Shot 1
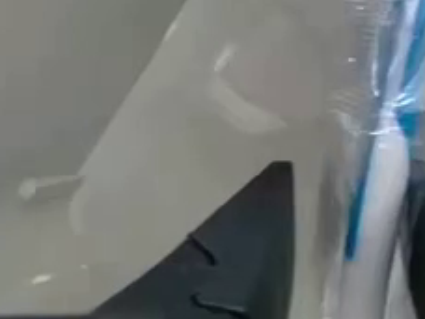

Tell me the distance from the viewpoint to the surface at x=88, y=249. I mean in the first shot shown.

176 millimeters.

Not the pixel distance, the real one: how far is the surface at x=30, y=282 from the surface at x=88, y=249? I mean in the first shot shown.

20 millimeters.

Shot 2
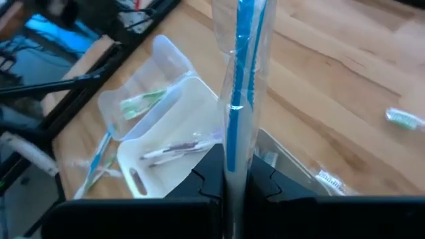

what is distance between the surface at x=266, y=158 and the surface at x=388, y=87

200 millimeters.

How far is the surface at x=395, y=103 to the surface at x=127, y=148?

417 millimeters.

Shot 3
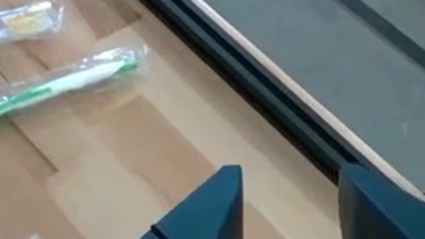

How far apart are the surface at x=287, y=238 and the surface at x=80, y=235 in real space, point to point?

120 millimeters.

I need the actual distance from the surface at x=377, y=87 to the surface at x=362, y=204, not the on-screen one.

1491 millimeters.

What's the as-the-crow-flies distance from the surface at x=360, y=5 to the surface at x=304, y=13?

222 millimeters.

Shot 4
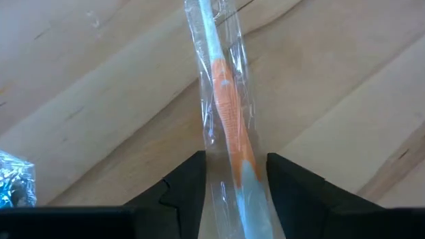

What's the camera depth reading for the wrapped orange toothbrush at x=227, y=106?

102 millimeters.

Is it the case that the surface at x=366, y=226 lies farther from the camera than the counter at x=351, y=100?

No.

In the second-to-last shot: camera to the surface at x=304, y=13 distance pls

1628 millimeters.

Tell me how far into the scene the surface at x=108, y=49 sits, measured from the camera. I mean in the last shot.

101 millimeters.

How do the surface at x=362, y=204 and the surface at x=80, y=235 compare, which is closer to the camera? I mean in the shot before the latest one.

The surface at x=362, y=204.

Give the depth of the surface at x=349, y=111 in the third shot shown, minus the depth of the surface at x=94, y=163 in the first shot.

1259 millimeters.

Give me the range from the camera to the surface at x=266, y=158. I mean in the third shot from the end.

312 millimeters.

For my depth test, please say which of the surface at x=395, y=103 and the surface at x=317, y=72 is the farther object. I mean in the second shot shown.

The surface at x=317, y=72.

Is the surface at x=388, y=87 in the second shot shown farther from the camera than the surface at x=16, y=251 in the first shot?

Yes.

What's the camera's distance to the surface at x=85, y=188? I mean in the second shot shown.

485 millimeters.

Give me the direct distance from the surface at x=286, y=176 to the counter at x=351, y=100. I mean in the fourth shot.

59 millimeters.

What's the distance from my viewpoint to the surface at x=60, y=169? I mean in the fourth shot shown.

100 millimeters.

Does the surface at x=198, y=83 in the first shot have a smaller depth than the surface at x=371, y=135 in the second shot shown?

Yes.

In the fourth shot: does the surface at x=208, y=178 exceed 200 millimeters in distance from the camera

No.

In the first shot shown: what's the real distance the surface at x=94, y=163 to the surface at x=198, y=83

39 millimeters.

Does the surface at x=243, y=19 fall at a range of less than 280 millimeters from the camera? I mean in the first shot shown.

Yes.

